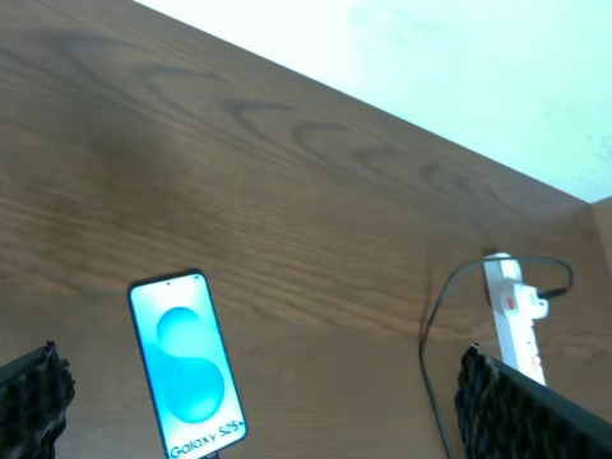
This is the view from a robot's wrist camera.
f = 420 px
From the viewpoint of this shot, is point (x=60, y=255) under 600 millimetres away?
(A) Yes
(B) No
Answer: (A)
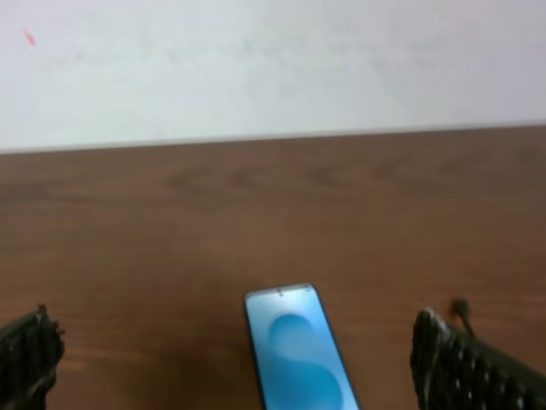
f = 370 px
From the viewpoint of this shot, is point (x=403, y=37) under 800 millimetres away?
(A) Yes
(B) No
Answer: (A)
